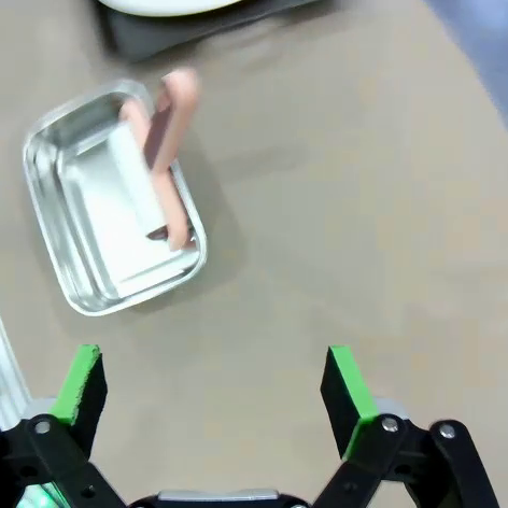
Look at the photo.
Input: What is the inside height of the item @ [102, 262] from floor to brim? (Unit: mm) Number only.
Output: 57
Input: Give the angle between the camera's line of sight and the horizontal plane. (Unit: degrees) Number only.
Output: 87
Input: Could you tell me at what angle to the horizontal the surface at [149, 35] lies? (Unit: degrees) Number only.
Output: 1
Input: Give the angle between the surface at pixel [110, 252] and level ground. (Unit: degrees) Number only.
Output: 1
